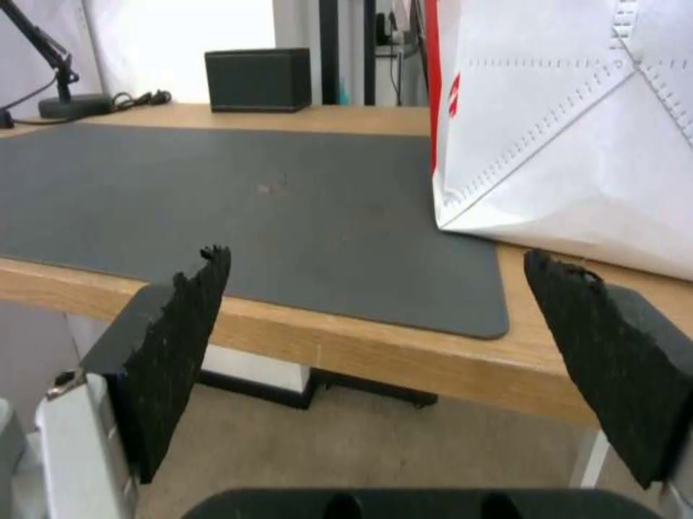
(1) is the spot at (133, 228) behind the spot at (585, 295) depth-wise
Answer yes or no.
Solution: Yes.
(2) is the spot at (602, 374) behind the spot at (269, 251) depth-wise
Answer yes or no.
Solution: No.
(3) Tell me which of the spot at (413, 466) and the spot at (270, 306) sits nearer to the lens.
Solution: The spot at (270, 306).
(4) In three-dimensional space, how far apart are the spot at (270, 306) and the spot at (269, 251) (inches)?
Solution: About 2.4 inches.
(5) What distance is the spot at (131, 276) from the camera at (inches)?
Solution: About 9.9 inches.
(6) How far do you reckon the spot at (585, 295) is from the spot at (133, 228) (inches)?
Solution: About 13.4 inches.
